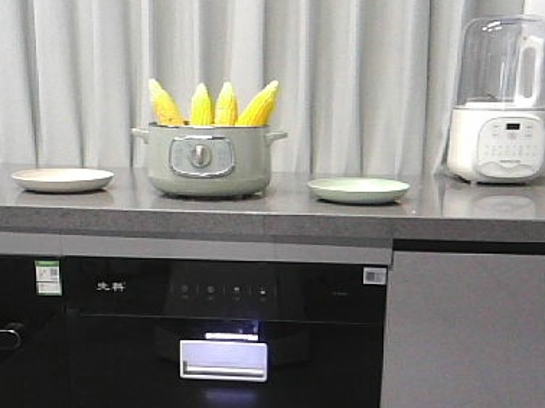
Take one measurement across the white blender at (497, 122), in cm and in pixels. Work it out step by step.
Real size ≈ 35.7 cm
Edge pixels: (494, 182), (504, 18)
Size in pixels = √((504 − 494)² + (182 − 18)²) = 164 px
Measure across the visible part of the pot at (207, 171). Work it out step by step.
Real size ≈ 12.5 cm
Edge pixels: (207, 197), (209, 128)
Size in pixels = √((209 − 207)² + (197 − 128)²) = 69 px
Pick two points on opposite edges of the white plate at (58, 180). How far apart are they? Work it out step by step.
Real size ≈ 17.8 cm
Edge pixels: (15, 180), (110, 180)
Size in pixels = 110 − 15 = 95 px
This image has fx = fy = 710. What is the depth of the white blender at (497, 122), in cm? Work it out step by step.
Distance = focal length × real size ÷ size in pixels = 710 × 35.7 ÷ 164 = 154.6 cm
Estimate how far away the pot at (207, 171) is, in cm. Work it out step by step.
Distance = focal length × real size ÷ size in pixels = 710 × 12.5 ÷ 69 = 128.6 cm
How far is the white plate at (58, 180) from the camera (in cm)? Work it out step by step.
Distance = focal length × real size ÷ size in pixels = 710 × 17.8 ÷ 95 = 133.0 cm
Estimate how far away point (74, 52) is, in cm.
180.3
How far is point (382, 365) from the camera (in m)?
1.307
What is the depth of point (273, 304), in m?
1.286
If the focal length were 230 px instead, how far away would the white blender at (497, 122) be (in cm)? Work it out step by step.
Distance = focal length × real size ÷ size in pixels = 230 × 35.7 ÷ 164 = 50.1 cm
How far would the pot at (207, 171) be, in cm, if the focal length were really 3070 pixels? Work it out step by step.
Distance = focal length × real size ÷ size in pixels = 3070 × 12.5 ÷ 69 = 556.2 cm
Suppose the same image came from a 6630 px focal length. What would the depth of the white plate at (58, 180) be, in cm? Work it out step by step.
Distance = focal length × real size ÷ size in pixels = 6630 × 17.8 ÷ 95 = 1242.3 cm
